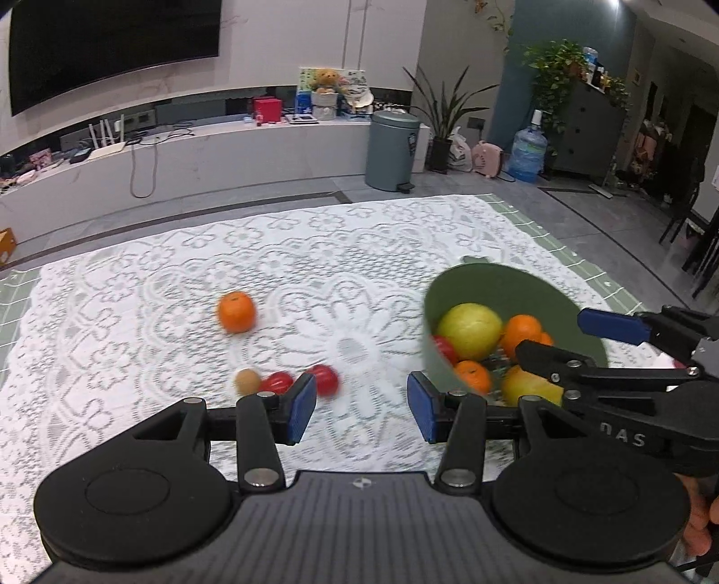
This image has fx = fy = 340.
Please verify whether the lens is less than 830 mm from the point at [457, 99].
No
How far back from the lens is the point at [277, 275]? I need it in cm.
42.6 cm.
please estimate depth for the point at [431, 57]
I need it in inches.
66.7 in or so.
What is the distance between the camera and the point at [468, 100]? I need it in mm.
Depth: 1917 mm.
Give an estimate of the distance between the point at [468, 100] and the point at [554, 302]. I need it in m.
The distance is about 2.153 m.
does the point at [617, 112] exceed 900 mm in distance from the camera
Yes
